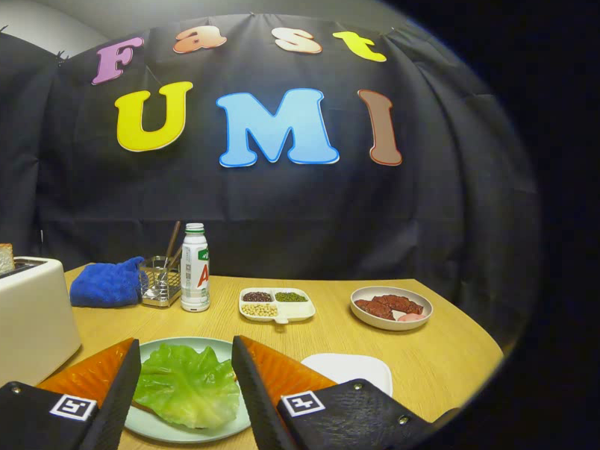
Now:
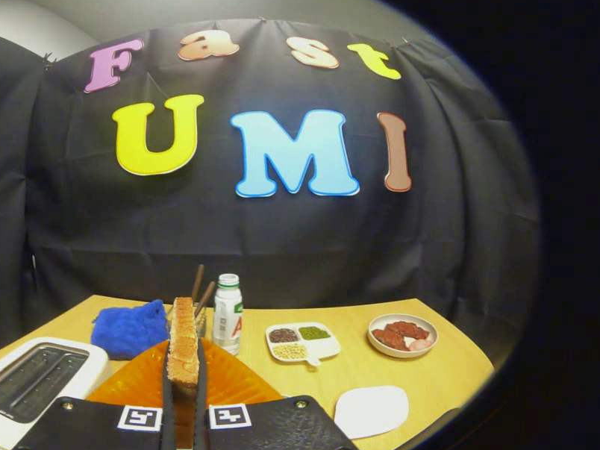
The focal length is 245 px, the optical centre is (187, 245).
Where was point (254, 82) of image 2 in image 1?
[239, 68]
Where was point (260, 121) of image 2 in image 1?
[242, 100]
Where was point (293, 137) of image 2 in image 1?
[273, 113]
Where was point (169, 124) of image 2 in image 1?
[162, 107]
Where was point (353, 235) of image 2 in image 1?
[337, 205]
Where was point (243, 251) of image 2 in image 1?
[226, 217]
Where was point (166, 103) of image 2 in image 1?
[160, 90]
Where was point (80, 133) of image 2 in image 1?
[87, 119]
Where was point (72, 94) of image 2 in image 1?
[81, 86]
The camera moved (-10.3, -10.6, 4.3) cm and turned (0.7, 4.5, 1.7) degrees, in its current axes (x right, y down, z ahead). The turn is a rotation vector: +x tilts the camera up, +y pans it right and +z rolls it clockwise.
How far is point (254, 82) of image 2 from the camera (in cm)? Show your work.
In image 1: (239, 68)
Lens distortion: too large to triangulate
Depth by eye ≈ 59.4 cm
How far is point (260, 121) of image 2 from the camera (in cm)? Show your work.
In image 1: (242, 100)
Lens distortion: too large to triangulate
Depth by eye ≈ 61.3 cm
